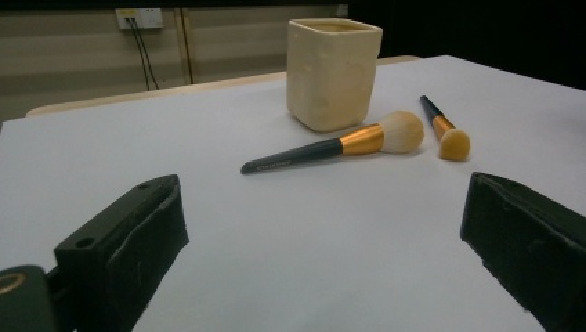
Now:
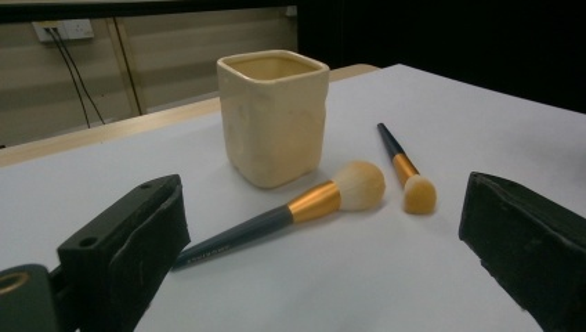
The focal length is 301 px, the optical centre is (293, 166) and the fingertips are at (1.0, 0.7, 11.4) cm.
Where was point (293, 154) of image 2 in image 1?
[345, 102]
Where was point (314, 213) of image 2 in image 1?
[360, 149]
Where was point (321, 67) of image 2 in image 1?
[375, 28]
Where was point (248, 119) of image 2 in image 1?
[311, 67]
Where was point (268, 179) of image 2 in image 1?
[322, 122]
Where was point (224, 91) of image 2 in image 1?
[292, 47]
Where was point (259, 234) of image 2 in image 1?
[314, 157]
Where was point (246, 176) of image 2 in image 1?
[303, 121]
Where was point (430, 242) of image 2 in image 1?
[461, 180]
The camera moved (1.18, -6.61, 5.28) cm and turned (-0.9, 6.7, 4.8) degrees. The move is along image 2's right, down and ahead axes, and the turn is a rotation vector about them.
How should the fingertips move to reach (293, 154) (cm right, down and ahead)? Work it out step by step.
Match in image 1: (345, 102)
Lens distortion: small
With the camera's turn undone = (345, 102) rotated by (0.9, -6.7, -4.8) degrees = (304, 95)
Shift in y = 95 - 154 = -59 px
Pixels from centre = 95 - 166 = -71 px
Depth = (focal length · move down - pixels from centre · move ahead) / shift = (301 · (-6.61) - (-71) · 5.28) / (-59) = (-1989.61 - (-374.88)) / (-59) = -1614.73 / (-59) = 27.4 cm
Right of the camera = (x - centre x) · depth / focal length = (293 - 293) · 27.4 / 301 = 0.0 cm
Down from the camera = (y - centre y) · depth / focal length = (154 - 166) · 27.4 / 301 = -1.1 cm
Offset = (right, down, depth) - fingertips = (0.0, -1.1, 27.4) - (1.0, 0.7, 11.4) = (-1.0, -1.8, 16.0) cm
Would closing now pinch that exact spot? no
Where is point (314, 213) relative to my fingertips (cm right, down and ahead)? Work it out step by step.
Match in image 1: (360, 149)
Lens distortion: small
With the camera's turn undone = (360, 149) rotated by (0.9, -6.7, -4.8) degrees = (322, 141)
Shift in y = 141 - 213 = -72 px
Pixels from centre = 141 - 166 = -25 px
Depth = (focal length · move down - pixels from centre · move ahead) / shift = (301 · (-6.61) - (-25) · 5.28) / (-72) = (-1989.61 - (-132)) / (-72) = -1857.61 / (-72) = 25.8 cm
Right of the camera = (x - centre x) · depth / focal length = (314 - 293) · 25.8 / 301 = 1.8 cm
Down from the camera = (y - centre y) · depth / focal length = (213 - 166) · 25.8 / 301 = 4.0 cm
Offset = (right, down, depth) - fingertips = (1.8, 4.0, 25.8) - (1.0, 0.7, 11.4) = (0.8, 3.3, 14.4) cm
Would closing now pinch that exact spot? no
